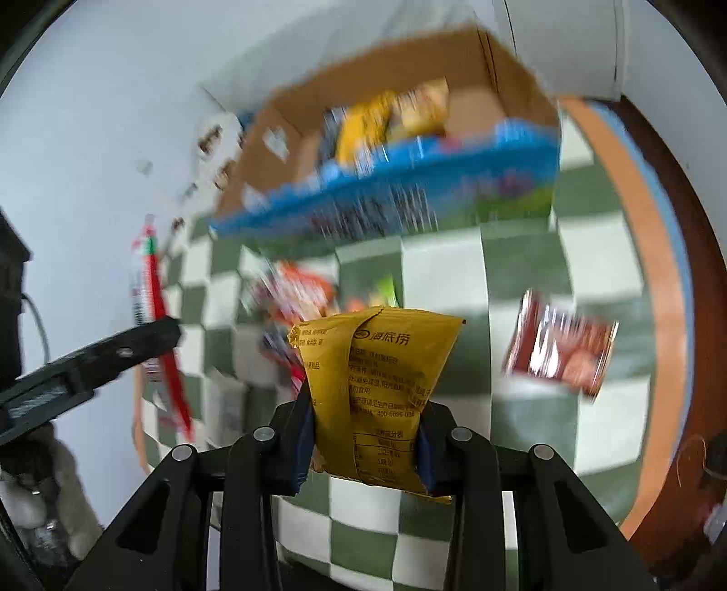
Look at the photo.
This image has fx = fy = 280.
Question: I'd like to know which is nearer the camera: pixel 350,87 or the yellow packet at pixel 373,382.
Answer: The yellow packet at pixel 373,382.

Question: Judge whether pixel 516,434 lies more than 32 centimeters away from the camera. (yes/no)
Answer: no

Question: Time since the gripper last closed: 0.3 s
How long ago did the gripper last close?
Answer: 0.3 s ago

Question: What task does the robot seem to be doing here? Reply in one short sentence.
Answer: It seems to be moving snack packets between the table and an open cardboard box.

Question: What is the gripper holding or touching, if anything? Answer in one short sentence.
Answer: The gripper is holding a shiny yellow packet with dark print on it.

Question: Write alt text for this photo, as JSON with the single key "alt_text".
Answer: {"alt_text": "A black robot gripper holds a yellow packet over a green and white checked tablecloth, with other packets and an open box nearby."}

